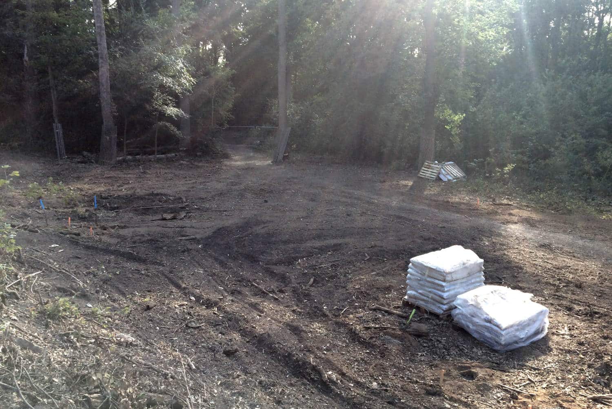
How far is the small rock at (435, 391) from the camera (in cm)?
419.9
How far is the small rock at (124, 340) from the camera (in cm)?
446.9
